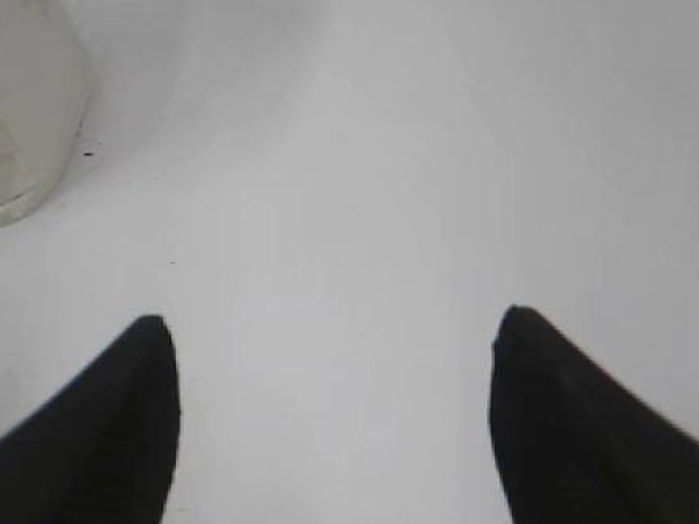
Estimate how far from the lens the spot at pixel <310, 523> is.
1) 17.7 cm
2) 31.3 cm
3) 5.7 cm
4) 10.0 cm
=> 2
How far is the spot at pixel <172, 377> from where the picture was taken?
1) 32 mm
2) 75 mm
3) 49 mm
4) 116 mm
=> 4
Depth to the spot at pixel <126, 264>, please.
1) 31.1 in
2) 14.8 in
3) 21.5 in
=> 2
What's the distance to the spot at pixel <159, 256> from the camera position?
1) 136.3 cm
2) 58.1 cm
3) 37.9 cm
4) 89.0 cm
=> 3
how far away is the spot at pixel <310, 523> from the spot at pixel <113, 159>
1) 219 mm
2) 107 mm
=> 1
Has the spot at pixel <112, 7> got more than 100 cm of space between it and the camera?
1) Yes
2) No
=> 2
